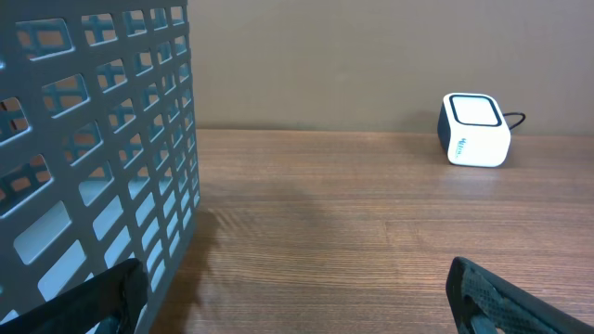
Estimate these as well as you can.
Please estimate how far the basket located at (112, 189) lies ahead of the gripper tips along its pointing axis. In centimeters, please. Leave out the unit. 7.3
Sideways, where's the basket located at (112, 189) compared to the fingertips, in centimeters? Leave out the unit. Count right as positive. -10.2
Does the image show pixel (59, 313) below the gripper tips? yes
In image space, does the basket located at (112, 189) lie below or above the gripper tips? above
